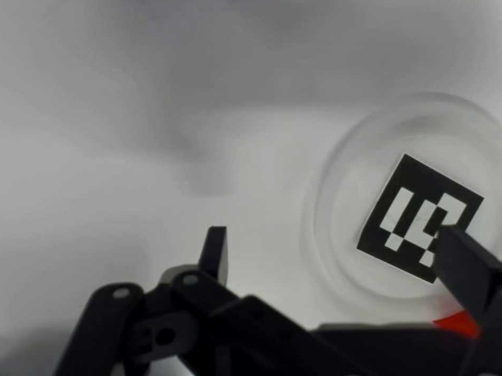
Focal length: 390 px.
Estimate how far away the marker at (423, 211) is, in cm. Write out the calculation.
Physical size ~ 5.6 cm
Edge pixels: (393, 266), (444, 175)
Size in pixels = sqrt((444 - 393)**2 + (266 - 175)**2) = 104 px
Depth = focal length * physical size / size in pixels = 390 * 5.6 / 104 = 21.0 cm
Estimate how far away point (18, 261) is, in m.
0.184
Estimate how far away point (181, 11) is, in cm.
17.0
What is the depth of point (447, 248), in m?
0.151
